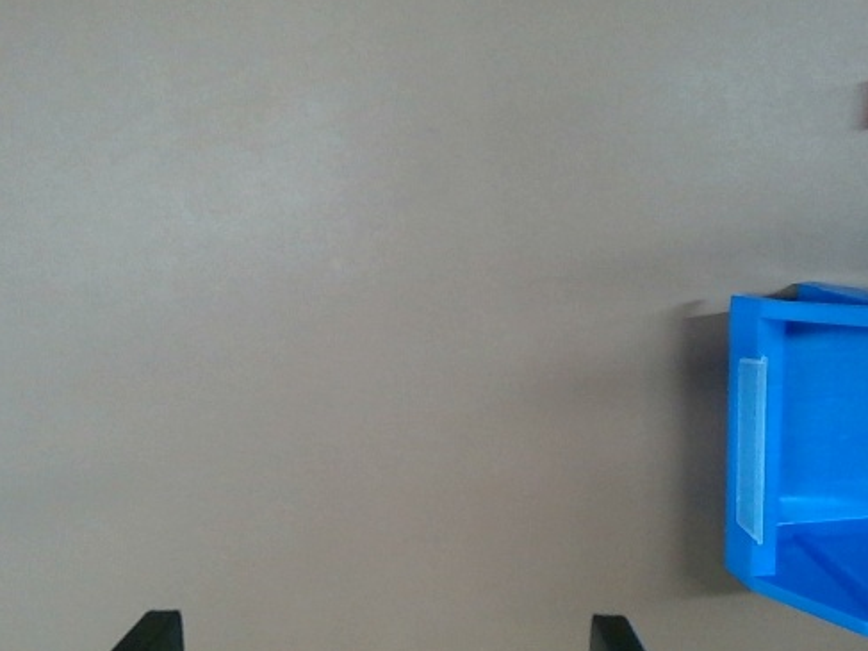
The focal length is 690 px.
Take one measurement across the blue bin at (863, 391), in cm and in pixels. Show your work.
Actual span ≈ 24.5 cm
Edge pixels: (861, 291), (861, 632)
Span in pixels = 632 − 291 = 341 px
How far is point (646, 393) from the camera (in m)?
0.591
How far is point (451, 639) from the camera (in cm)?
66.0
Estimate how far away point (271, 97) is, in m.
0.547
